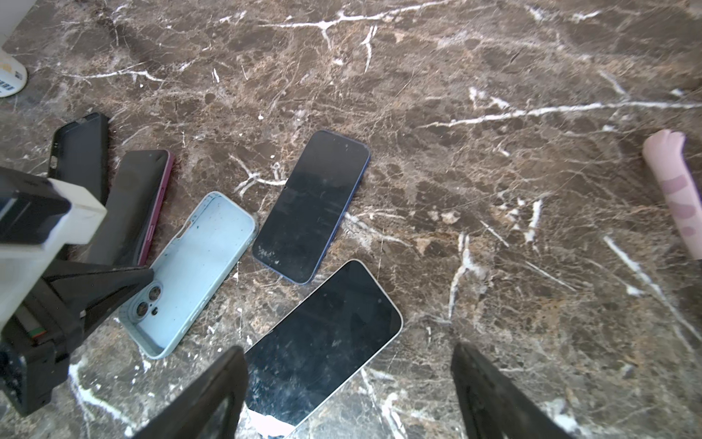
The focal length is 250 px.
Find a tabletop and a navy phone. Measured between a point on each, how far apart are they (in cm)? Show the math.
Tabletop: at (494, 191), depth: about 23.0 cm
Navy phone: at (311, 205), depth: about 24.8 cm
Gap across the image: about 17.4 cm
Depth gap = 24.8 - 23.0 = 1.8 cm
Straight-line distance = sqrt(gap across the image^2 + depth gap^2) = sqrt(17.4^2 + 1.8^2) = 17.5 cm
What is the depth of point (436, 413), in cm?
18.9
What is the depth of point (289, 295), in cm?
23.5
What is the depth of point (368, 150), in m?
0.257
